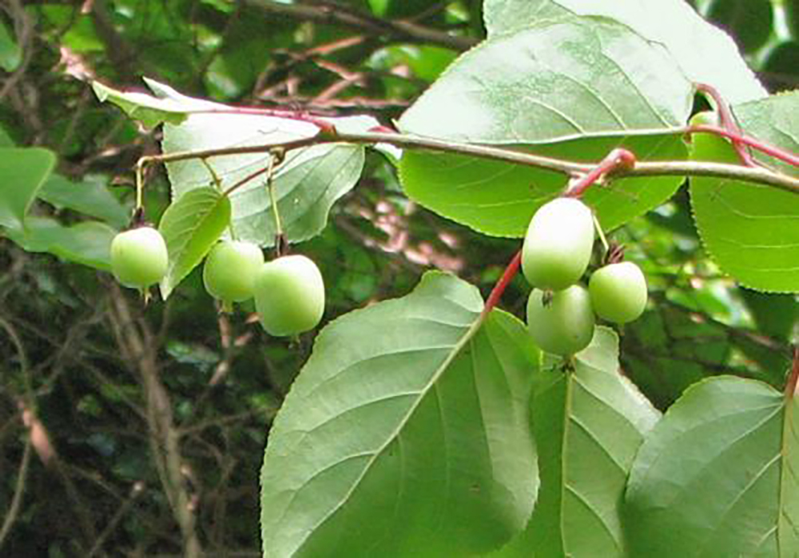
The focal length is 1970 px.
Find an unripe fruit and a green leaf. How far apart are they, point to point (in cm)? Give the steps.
Unripe fruit: at (558, 244), depth: about 45.4 cm
Green leaf: at (553, 87), depth: about 50.0 cm
Difference across the image: about 4.1 cm
Depth difference = 50.0 - 45.4 = 4.6 cm
Straight-line distance = sqrt(difference across the image^2 + depth difference^2) = sqrt(4.1^2 + 4.6^2) = 6.2 cm
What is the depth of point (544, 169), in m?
0.496
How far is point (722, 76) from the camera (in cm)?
55.7
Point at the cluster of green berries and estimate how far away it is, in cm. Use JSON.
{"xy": [232, 278], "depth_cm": 53.9}
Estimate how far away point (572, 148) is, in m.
0.501
